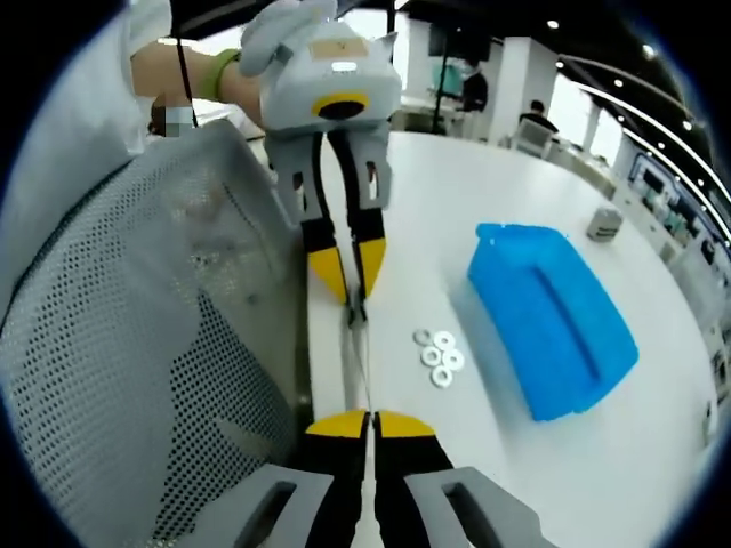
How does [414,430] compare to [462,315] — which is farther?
[462,315]

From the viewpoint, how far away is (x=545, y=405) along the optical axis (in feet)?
0.39

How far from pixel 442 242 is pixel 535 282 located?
4.49 inches

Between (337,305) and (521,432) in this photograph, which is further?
(337,305)

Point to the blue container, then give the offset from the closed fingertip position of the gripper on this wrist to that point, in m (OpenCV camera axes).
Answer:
(554, 320), offset (0.180, -0.034, 0.061)

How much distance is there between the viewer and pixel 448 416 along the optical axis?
0.14 meters

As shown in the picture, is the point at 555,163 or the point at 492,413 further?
the point at 555,163

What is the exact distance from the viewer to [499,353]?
0.17 metres

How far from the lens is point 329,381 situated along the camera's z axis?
0.502 ft

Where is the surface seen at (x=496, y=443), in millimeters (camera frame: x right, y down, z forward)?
(86, 102, 124)

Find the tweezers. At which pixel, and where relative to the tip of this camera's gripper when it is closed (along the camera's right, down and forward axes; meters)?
(359, 341), offset (-0.011, -0.025, 0.049)

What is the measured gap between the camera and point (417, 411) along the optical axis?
142 mm

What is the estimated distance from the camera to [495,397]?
146 mm

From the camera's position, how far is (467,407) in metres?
0.14

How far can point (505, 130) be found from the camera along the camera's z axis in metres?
2.75

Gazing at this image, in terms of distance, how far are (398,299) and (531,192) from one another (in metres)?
0.44

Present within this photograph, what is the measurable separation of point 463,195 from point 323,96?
31.5 centimetres

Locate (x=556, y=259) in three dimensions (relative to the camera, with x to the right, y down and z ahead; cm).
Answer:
(20.5, -3.5, 20.4)

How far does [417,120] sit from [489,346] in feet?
8.71
